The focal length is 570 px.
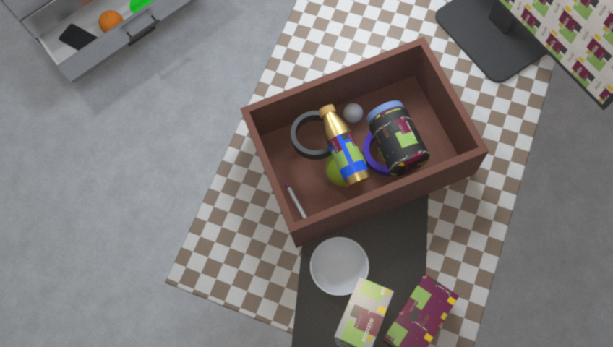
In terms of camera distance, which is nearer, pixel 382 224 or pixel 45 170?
pixel 382 224

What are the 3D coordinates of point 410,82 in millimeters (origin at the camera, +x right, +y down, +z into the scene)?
(219, -192, 1206)

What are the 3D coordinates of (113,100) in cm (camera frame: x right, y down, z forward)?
(-68.6, -26.0, 203.8)

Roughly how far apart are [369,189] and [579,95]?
1156 mm

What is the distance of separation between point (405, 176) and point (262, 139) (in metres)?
0.30

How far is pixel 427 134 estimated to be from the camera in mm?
1162

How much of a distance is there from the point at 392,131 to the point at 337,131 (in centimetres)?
10.4

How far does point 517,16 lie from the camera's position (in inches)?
44.42

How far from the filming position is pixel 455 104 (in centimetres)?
105.2

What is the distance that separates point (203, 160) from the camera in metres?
1.93

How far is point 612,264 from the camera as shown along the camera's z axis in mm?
1724

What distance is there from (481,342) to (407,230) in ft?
2.49

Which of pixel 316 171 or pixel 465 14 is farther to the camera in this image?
pixel 465 14

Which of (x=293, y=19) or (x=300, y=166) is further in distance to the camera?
(x=293, y=19)

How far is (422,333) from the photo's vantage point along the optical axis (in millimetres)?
962

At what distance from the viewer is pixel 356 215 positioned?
3.483 feet

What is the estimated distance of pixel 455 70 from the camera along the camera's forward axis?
1.21 m
